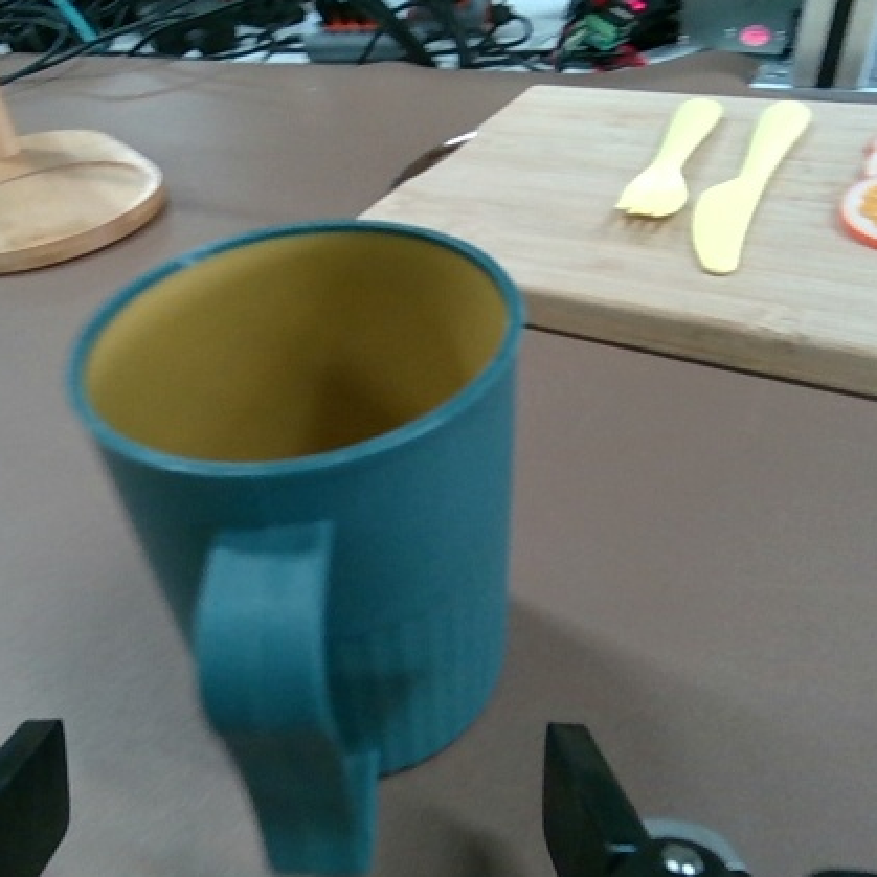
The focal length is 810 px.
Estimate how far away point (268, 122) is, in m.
0.56
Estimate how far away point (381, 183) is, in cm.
44.7
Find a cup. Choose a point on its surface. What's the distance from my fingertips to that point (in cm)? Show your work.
Where the fingertips would meet: pixel (305, 769), depth ≈ 16.4 cm
Cup: pixel (371, 478), depth ≈ 12.3 cm
Ahead = object depth - fingertip depth = 12.3 - 16.4 = -4.1 cm
Right of the fingertips ≈ 1.3 cm
Down from the fingertips ≈ -6.0 cm
Distance = √(ahead² + right² + down²) = √((-4.1)² + 1.3² + (-6.0)²) = 7.4 cm
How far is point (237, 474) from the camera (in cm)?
12.0
